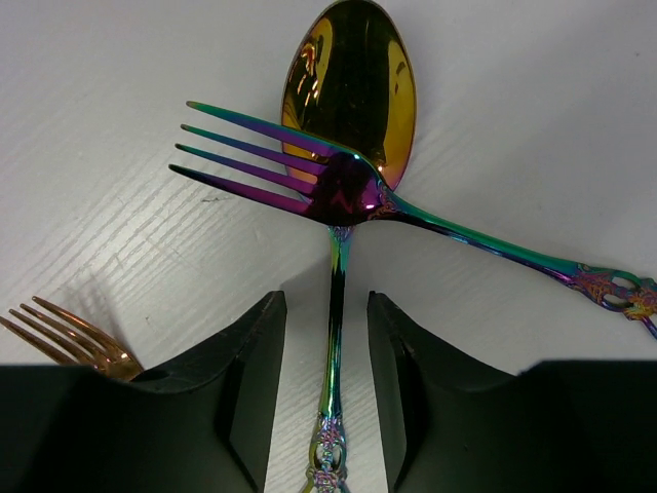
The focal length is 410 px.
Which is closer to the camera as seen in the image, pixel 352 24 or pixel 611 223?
pixel 352 24

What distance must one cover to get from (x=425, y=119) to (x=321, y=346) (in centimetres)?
9.1

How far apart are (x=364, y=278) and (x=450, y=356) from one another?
6.8 cm

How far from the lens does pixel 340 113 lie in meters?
0.128

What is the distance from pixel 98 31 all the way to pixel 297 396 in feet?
0.494

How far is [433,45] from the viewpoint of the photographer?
13.6 centimetres

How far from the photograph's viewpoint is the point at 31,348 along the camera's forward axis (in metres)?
0.158

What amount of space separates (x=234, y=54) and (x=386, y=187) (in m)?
0.069

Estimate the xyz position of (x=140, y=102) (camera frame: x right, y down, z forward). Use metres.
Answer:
(-0.065, -0.050, 0.141)

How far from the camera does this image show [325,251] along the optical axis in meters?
0.149

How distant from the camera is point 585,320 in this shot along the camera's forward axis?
0.500 ft

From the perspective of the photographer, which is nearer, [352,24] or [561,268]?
[352,24]

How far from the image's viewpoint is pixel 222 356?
0.086 m

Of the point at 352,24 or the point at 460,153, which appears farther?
the point at 460,153

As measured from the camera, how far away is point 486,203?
5.70 inches

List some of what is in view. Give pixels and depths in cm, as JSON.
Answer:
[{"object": "gold fork", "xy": [73, 334], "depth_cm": 15.3}, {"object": "iridescent spoon", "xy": [354, 82], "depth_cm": 12.5}, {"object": "iridescent fork", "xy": [340, 185], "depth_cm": 13.2}]

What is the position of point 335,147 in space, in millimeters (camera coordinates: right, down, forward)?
(3, -31, 129)

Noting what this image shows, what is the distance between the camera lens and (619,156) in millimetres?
141
